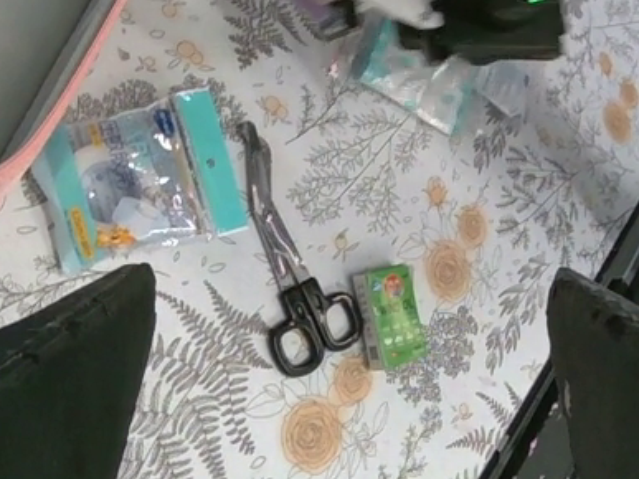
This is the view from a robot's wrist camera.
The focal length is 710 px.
Q1. In physical terms, which is narrower: the blue packet located at (134, 169) or the green packet located at (393, 334)?
A1. the green packet

Q2. To reach the scissors, which vertical direction in the picture must the blue packet located at (134, 169) travel?
A2. down

Q3. I need the blue packet located at (134, 169) at the green packet located at (393, 334). Do I move it left or right in the picture?
A3. right

Q4. Tell me whether the blue packet located at (134, 169) is left or right of the scissors in the image.
A4. left

Q5. in the photo, does the blue packet located at (134, 169) have to go down or up to get to the green packet located at (393, 334)?
A5. down

